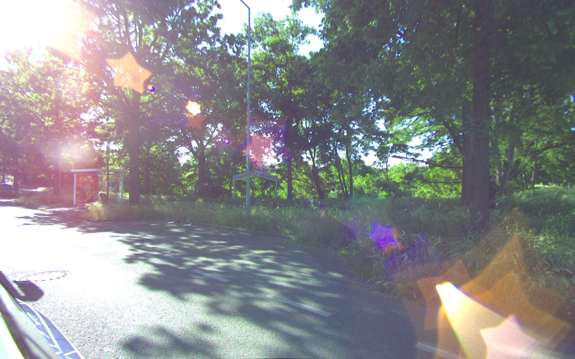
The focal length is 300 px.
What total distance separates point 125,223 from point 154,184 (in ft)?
71.4

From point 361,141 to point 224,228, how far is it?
15.0 meters

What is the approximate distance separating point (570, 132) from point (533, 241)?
26.2 m

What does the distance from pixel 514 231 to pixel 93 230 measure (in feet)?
39.7

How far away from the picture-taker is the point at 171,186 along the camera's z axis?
107 ft

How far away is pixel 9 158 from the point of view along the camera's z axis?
3494 centimetres

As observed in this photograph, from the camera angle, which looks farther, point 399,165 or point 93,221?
point 399,165

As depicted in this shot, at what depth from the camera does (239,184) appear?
2744 centimetres

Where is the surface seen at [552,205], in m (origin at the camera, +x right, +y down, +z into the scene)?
(10.09, 0.97, 11.18)

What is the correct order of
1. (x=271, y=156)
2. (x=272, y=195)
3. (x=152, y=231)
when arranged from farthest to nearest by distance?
(x=272, y=195)
(x=271, y=156)
(x=152, y=231)

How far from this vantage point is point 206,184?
94.0ft

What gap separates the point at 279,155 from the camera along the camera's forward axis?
18.1 metres

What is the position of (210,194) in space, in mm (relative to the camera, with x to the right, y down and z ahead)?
(-6573, 1443, 26878)

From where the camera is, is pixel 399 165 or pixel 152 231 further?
pixel 399 165

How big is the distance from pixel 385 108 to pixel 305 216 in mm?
3859

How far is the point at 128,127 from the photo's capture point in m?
17.8

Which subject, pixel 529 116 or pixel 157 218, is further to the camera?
pixel 157 218

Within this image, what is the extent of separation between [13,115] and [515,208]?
100 feet

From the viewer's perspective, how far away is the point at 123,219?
41.5 ft

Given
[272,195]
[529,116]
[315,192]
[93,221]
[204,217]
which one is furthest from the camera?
[315,192]

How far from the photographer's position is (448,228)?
663cm

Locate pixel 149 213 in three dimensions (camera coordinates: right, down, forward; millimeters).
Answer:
(-5968, 1516, 13377)

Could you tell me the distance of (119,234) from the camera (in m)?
9.67
